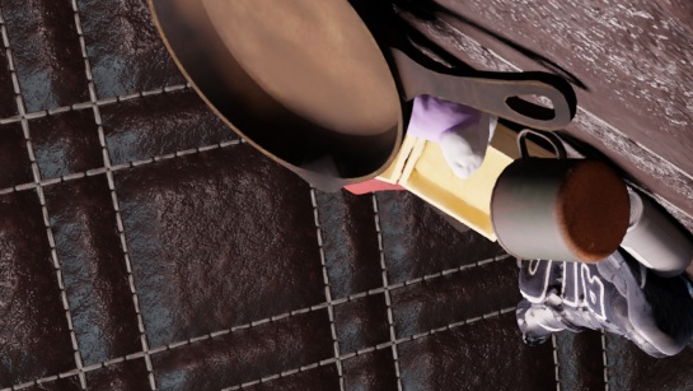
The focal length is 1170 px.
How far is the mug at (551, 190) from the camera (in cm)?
92.4
